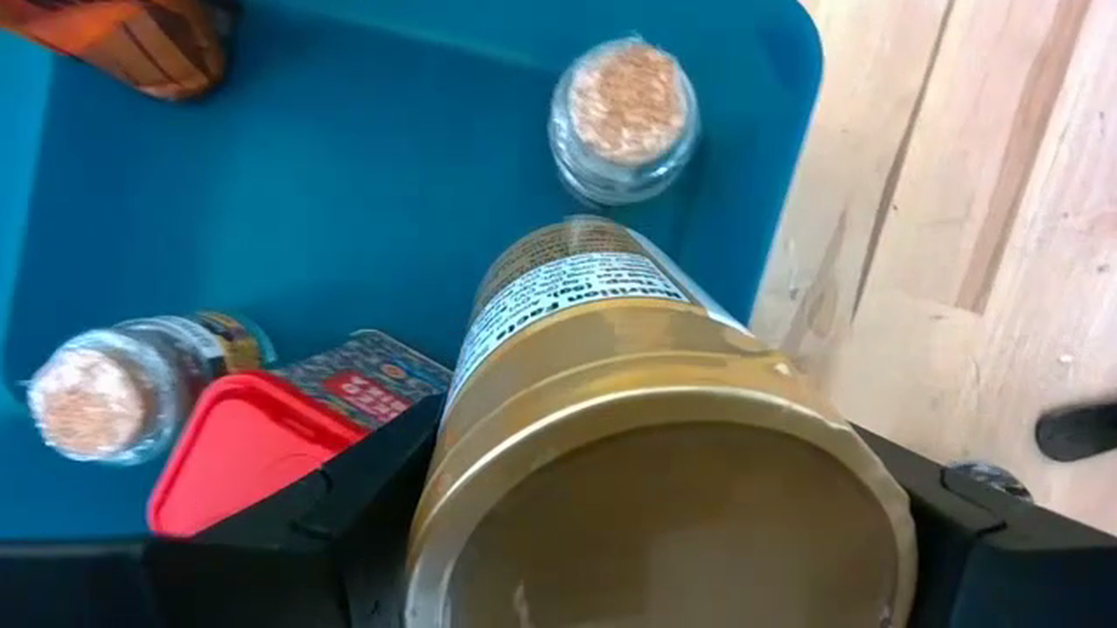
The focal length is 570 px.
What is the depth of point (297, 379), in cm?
14.0
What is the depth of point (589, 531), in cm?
6.6
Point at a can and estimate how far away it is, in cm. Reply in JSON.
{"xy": [660, 494], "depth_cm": 6.5}
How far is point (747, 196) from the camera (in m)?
0.157
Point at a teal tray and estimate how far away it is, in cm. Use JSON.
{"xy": [311, 201], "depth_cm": 20.1}
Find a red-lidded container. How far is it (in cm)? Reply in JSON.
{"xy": [281, 419], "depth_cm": 12.2}
